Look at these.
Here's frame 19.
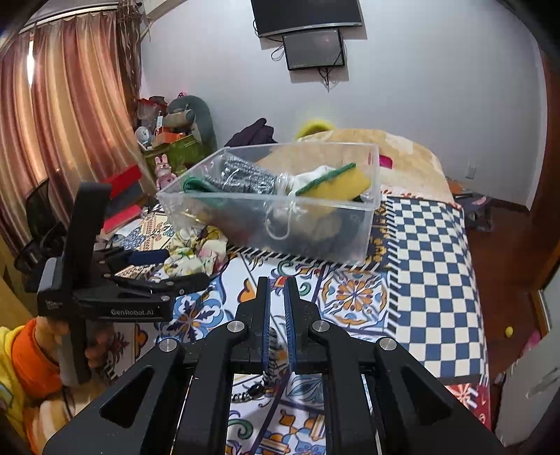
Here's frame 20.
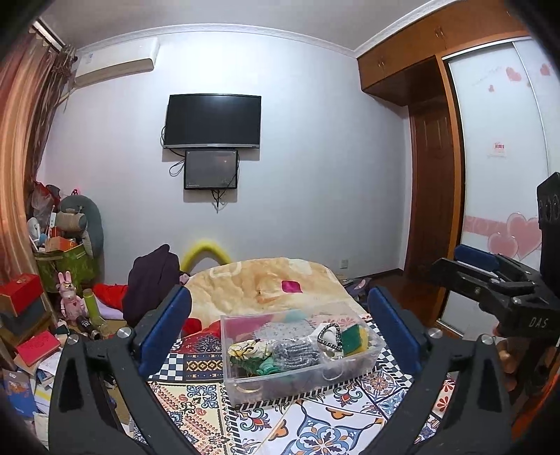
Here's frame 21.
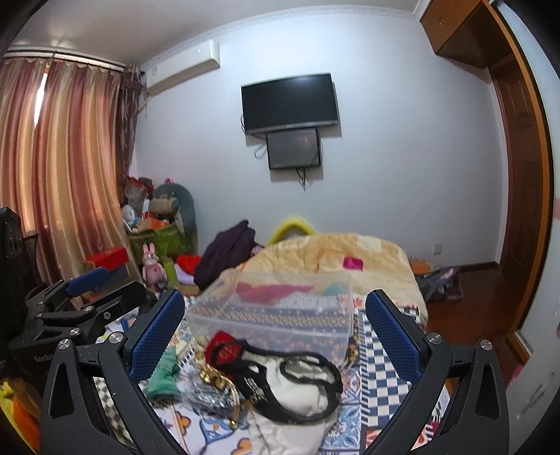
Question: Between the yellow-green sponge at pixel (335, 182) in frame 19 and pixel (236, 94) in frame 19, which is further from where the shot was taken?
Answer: Pixel (236, 94) in frame 19

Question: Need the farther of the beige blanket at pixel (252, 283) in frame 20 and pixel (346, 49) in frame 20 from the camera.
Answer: Pixel (346, 49) in frame 20

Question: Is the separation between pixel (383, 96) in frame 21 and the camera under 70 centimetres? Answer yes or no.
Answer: No

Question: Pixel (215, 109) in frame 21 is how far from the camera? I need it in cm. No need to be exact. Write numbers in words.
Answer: One hundred sixty-four centimetres

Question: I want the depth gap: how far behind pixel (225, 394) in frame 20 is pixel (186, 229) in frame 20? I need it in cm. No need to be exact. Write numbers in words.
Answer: One hundred twenty-eight centimetres

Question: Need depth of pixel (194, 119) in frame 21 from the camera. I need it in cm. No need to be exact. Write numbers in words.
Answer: One hundred seventy-one centimetres

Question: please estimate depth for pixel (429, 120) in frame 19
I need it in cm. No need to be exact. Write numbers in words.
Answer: One hundred eight centimetres

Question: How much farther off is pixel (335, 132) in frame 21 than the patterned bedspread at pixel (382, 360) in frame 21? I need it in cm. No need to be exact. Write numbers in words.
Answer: One hundred twenty-two centimetres

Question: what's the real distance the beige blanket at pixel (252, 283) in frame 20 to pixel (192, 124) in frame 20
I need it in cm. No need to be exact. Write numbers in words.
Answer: One hundred twenty-two centimetres

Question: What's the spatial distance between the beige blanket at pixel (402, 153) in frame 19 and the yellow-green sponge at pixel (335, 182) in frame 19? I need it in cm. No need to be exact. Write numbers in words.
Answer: Sixty-seven centimetres

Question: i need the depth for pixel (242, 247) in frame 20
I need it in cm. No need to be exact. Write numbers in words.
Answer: One hundred seventy-one centimetres

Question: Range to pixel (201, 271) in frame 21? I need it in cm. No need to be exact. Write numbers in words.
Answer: One hundred centimetres

